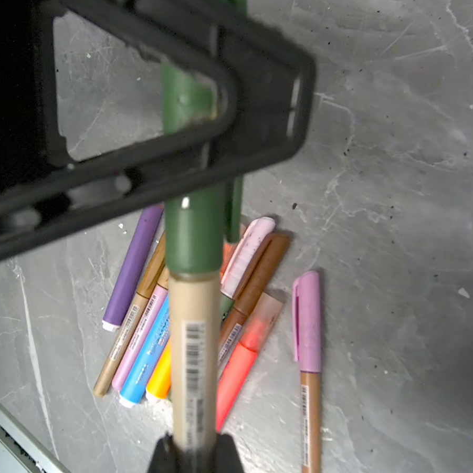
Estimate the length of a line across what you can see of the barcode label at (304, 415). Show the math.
True size ≈ 4.7 cm
Endpoints: (304, 385), (306, 466)
Size in the image = sqrt((306 - 304)^2 + (466 - 385)^2) = 81 px
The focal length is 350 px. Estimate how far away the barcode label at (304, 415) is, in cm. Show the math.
Distance = focal length * true size / size in the image = 350 * 4.7 / 81 = 20.3 cm
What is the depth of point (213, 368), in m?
0.08
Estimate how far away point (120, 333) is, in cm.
26.9
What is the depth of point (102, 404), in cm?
27.4
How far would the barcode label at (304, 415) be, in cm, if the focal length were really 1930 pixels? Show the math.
Distance = focal length * true size / size in the image = 1930 * 4.7 / 81 = 112.0 cm
